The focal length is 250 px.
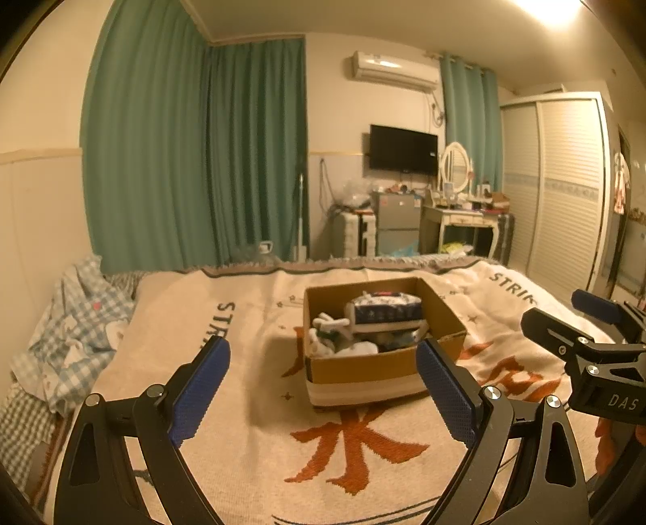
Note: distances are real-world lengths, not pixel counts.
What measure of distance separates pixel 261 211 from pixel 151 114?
1.368 m

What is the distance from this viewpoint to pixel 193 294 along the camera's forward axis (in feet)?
1.736

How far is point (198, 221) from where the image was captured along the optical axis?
177.1 cm

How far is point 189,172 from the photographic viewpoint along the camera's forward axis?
1.548m

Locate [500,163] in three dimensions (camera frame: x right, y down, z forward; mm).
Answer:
(2044, -1218, 2078)

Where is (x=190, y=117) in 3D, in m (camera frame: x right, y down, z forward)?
(-0.978, -1.167, 1.438)

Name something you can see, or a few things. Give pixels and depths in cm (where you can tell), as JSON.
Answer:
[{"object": "dark blue tissue pack", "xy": [384, 309], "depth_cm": 36.3}, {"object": "cardboard box", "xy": [363, 368], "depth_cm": 26.8}, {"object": "blue checked quilt", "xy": [77, 327]}]

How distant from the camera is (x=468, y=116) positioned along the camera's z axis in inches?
73.42

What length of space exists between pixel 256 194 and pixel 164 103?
120.0 cm

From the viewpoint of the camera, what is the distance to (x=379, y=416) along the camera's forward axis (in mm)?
283

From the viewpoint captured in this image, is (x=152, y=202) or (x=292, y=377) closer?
(x=292, y=377)

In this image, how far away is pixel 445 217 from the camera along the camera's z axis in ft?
6.219

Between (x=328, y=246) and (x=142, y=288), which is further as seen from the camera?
(x=328, y=246)

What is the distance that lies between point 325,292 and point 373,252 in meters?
1.587

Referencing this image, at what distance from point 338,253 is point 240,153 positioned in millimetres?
1251

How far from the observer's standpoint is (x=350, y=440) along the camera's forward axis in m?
0.261

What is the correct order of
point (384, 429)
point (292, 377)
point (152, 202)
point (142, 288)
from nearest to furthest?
point (384, 429)
point (292, 377)
point (142, 288)
point (152, 202)

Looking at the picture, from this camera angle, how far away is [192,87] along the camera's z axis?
4.425ft
